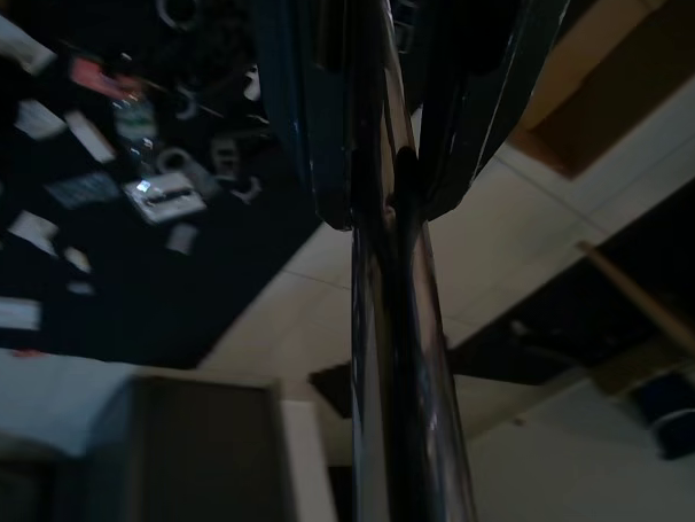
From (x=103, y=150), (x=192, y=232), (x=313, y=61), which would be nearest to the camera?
(x=313, y=61)

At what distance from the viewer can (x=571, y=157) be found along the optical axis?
939 millimetres

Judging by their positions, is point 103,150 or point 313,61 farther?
point 103,150

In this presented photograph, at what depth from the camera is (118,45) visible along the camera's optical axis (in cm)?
70.7

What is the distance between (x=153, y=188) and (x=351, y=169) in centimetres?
90.2

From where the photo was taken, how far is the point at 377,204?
8.5 centimetres

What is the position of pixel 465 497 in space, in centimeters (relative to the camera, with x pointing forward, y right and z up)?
(6.8, 1.8, -3.6)

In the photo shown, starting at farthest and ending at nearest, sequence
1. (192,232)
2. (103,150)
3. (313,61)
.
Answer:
(192,232) → (103,150) → (313,61)

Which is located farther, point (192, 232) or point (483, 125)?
point (192, 232)

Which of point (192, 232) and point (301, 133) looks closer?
point (301, 133)

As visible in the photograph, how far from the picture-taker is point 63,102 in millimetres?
749

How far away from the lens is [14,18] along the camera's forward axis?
0.648 m

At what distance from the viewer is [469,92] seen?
68 mm

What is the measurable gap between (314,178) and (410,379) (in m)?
0.039

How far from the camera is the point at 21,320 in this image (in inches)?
43.23

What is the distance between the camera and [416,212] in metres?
0.085

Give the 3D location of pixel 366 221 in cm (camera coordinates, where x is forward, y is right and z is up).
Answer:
(8.5, 0.4, 0.7)

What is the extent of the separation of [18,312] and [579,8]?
1293mm

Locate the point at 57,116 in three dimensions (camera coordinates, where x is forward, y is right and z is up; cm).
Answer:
(75.5, -48.1, 24.0)

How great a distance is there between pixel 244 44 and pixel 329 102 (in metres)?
0.717

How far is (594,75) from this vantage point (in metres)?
0.938
